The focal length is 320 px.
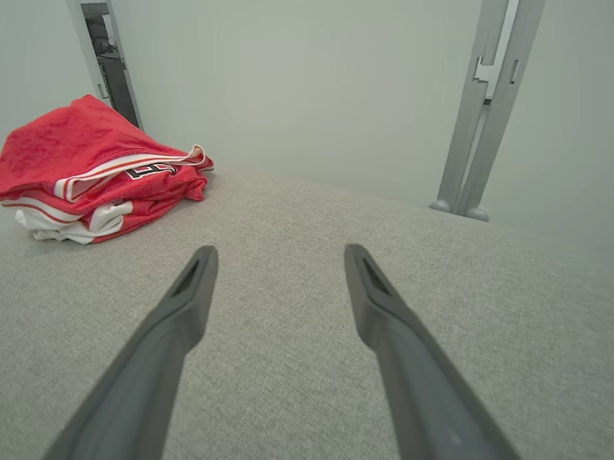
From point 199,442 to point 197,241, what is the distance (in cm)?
19.2

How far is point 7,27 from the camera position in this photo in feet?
1.838

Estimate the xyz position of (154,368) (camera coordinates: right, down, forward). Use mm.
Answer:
(-32, 30, 63)

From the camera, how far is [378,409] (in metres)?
0.184

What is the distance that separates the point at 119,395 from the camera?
5.6 centimetres

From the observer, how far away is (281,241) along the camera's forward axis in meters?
0.317

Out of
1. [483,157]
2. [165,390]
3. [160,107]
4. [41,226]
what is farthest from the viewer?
[160,107]

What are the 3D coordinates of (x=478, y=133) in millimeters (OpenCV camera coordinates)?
(306, -173, 602)

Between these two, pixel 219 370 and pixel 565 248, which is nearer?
pixel 219 370

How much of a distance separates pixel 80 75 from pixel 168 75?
0.778 ft

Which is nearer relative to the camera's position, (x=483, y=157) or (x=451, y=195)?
(x=483, y=157)

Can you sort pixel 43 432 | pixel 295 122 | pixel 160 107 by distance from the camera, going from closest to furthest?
pixel 43 432 < pixel 295 122 < pixel 160 107

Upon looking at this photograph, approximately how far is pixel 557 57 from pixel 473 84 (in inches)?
4.43

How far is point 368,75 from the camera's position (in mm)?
629

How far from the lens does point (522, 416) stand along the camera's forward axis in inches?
7.20

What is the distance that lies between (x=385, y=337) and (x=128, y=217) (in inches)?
12.97

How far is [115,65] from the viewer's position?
91.1cm

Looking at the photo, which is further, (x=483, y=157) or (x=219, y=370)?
(x=483, y=157)

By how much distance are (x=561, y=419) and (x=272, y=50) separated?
749 millimetres

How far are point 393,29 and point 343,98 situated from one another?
0.497 ft

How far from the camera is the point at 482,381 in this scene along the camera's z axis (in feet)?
0.652

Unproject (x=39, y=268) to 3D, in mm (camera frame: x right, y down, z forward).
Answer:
(-273, 39, 290)

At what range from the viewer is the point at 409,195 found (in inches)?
27.90
